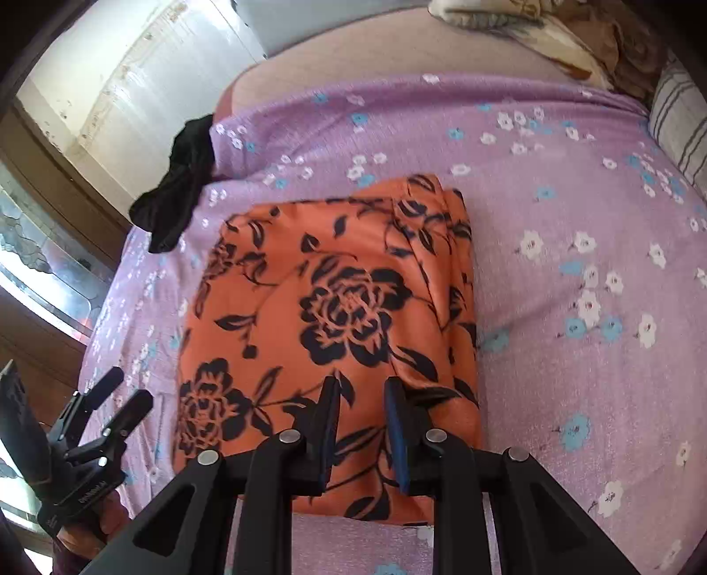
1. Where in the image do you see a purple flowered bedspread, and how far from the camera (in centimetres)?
(575, 221), 17.1 cm
